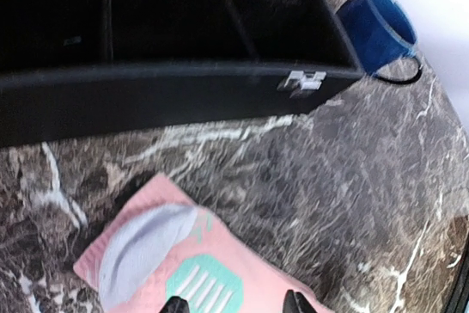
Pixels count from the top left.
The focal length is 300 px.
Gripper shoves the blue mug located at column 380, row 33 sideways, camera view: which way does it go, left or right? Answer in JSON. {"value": "right"}
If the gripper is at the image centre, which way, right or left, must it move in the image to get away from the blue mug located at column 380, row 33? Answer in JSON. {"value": "left"}
